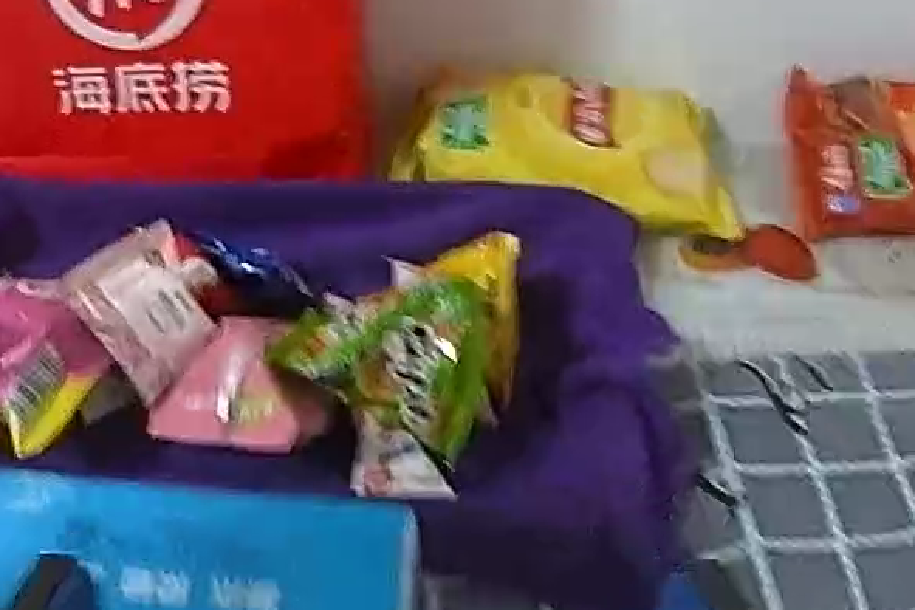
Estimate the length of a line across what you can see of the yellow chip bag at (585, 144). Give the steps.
Actual span ≈ 17.1 cm
Edges: (418, 112), (714, 170)
Span in pixels = √((714 − 418)² + (170 − 112)²) = 302 px
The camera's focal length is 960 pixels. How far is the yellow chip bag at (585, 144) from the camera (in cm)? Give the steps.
Distance from the camera = focal length × actual span ÷ span in pixels = 960 × 17.1 ÷ 302 = 54.4 cm
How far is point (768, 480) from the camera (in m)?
0.38
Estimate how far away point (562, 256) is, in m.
0.46
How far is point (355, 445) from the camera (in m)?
0.38
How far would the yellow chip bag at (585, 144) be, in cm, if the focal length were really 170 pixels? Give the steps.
Distance from the camera = focal length × actual span ÷ span in pixels = 170 × 17.1 ÷ 302 = 9.6 cm
